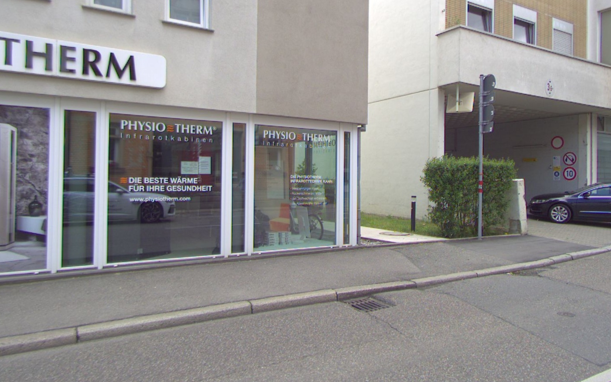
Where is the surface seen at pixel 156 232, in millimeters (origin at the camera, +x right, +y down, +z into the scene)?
(-2500, 672, 7216)

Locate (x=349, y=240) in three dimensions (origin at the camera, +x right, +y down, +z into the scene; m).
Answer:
(0.95, 1.01, 9.21)

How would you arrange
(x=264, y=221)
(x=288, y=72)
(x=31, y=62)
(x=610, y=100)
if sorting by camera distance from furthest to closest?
(x=610, y=100), (x=264, y=221), (x=288, y=72), (x=31, y=62)

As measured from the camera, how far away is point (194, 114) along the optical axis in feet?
24.3

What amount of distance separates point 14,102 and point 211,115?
290 centimetres

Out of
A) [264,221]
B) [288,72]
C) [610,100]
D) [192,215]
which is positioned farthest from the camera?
[610,100]

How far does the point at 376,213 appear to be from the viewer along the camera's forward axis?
1499 centimetres

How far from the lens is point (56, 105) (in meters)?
6.38

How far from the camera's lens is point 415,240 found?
9100mm

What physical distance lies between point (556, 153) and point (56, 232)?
19.2m

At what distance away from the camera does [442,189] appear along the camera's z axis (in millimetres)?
9976

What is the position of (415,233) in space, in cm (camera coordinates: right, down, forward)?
(260, 96, 1018)

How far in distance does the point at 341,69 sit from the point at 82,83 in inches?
189

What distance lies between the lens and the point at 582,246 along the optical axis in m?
9.08

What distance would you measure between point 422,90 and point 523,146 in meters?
9.02

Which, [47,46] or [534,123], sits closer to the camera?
[47,46]

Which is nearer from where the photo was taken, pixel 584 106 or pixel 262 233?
pixel 262 233

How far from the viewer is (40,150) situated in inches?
248

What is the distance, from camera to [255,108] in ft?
25.6

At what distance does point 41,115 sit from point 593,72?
18.3 m

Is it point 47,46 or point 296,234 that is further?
point 296,234

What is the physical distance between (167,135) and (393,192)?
9.60 m

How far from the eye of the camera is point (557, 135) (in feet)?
61.0
